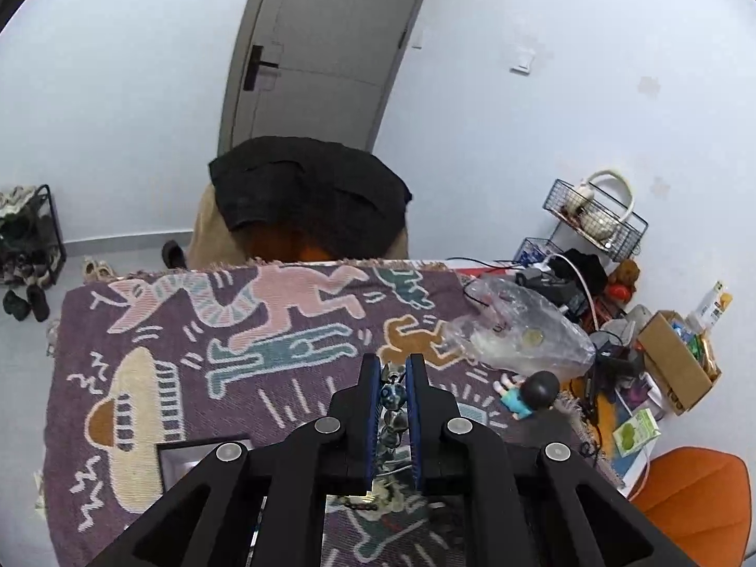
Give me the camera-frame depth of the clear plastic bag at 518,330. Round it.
That's 21 inches.

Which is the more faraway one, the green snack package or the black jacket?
The black jacket is farther.

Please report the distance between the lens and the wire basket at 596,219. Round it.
That's 27 inches.

